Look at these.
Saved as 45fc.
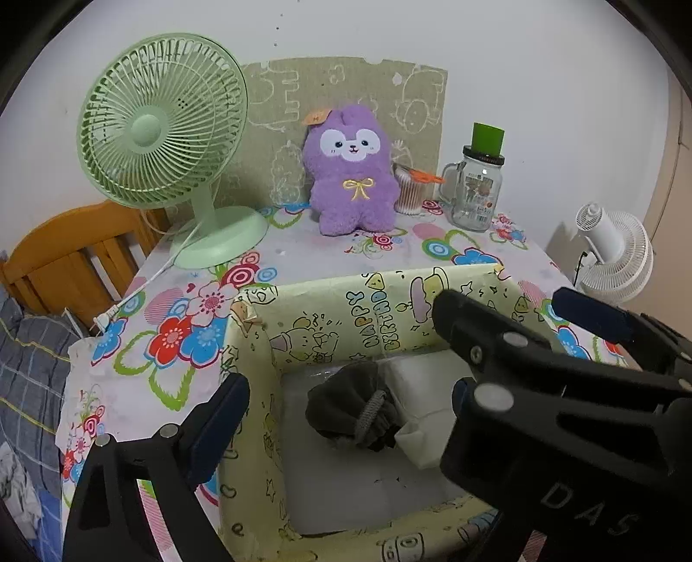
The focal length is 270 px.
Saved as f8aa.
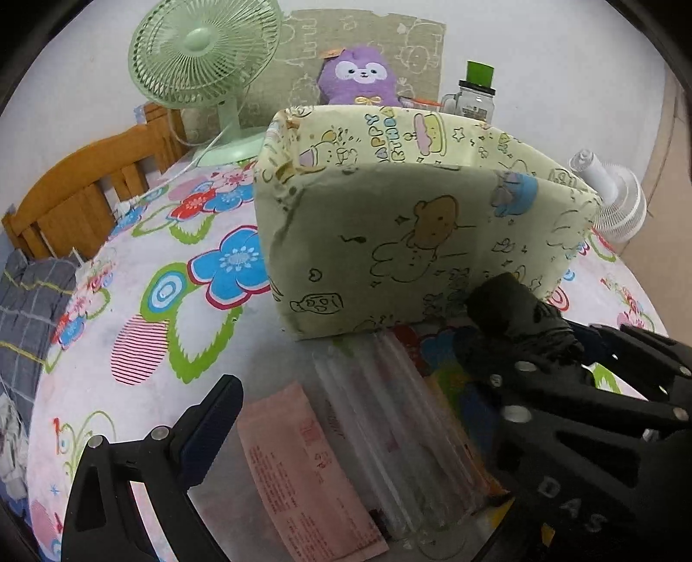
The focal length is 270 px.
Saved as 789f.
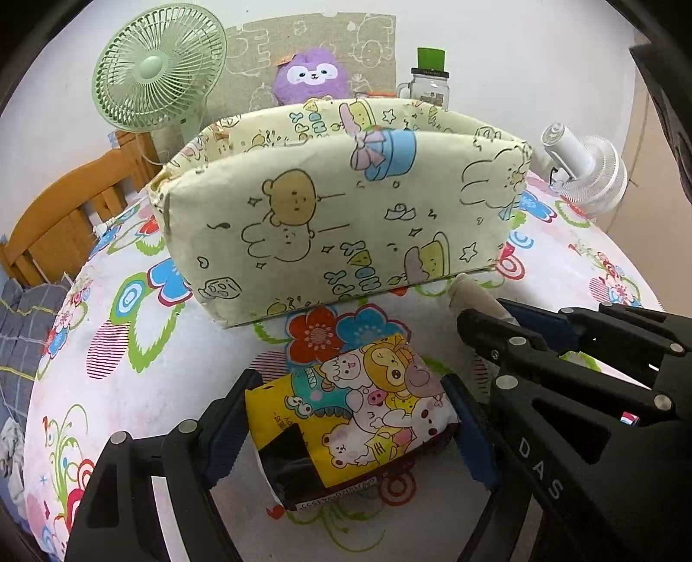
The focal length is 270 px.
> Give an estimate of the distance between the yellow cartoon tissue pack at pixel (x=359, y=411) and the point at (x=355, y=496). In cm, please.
4.4 cm
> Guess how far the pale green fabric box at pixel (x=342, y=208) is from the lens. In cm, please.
10.5 cm
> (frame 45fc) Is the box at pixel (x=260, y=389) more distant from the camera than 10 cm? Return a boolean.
True
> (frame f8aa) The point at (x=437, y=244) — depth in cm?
9.9 cm
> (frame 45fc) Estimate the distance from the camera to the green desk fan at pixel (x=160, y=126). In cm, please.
16.6 cm
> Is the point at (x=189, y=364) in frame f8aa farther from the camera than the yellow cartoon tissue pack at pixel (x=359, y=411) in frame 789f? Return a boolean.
True
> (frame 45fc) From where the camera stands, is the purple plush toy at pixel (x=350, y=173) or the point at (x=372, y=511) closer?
The point at (x=372, y=511)
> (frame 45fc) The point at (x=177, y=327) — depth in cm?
25.8 cm
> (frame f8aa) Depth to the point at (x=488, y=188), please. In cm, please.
8.2 cm
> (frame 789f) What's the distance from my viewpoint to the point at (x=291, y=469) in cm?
7.6 cm
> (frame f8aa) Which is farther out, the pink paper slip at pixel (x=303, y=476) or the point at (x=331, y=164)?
The point at (x=331, y=164)
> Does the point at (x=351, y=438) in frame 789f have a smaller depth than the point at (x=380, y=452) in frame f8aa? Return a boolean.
True
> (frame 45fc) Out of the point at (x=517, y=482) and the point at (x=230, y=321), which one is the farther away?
The point at (x=230, y=321)
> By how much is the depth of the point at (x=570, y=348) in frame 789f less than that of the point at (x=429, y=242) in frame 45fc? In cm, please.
29.3 cm
